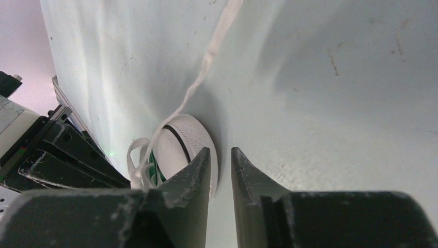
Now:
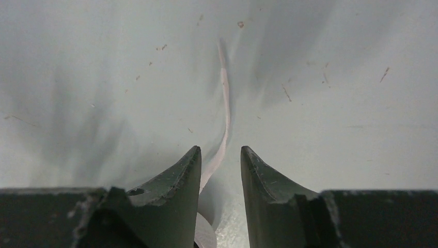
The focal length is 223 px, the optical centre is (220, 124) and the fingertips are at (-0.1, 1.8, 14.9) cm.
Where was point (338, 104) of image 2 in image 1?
[415, 91]
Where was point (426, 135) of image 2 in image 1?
out of view
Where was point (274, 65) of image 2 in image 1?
[321, 23]
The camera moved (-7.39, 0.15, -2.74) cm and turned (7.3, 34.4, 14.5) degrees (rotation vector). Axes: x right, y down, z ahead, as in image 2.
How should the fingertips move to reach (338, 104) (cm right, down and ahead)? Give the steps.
In image 1: (415, 91)
Lens distortion: small
Corrected for the turn = (415, 91) rotated by (-7.3, -34.4, -14.5) degrees = (239, 103)
Shift in x = 239 - 338 = -99 px
Pixels from centre = 239 - 220 = 19 px
Depth = (focal length · move right - pixels from centre · move ahead) / shift = (223 · (-7.39) - 19 · (-2.74)) / (-99) = (-1647.97 - (-52.06)) / (-99) = -1595.91 / (-99) = 16.1 cm
Right of the camera = (x - centre x) · depth / focal length = (338 - 220) · 16.1 / 223 = 8.5 cm
Down from the camera = (y - centre y) · depth / focal length = (104 - 124) · 16.1 / 223 = -1.4 cm
From the fingertips = (right, down, depth) - fingertips = (8.5, -1.4, 16.1) - (-0.1, 1.8, 14.9) = (8.6, -3.2, 1.2) cm
Between the fingers? no
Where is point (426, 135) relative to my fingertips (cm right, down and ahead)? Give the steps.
In image 1: out of view, so can't triangulate
Depth ≈ 16.4 cm
Right of the camera ≈ 15.4 cm
Down from the camera ≈ 0.8 cm
From the fingertips = (right, down, depth) - fingertips = (15.4, 0.8, 16.4) - (-0.1, 1.8, 14.9) = (15.5, -1.0, 1.5) cm
Between the fingers? no
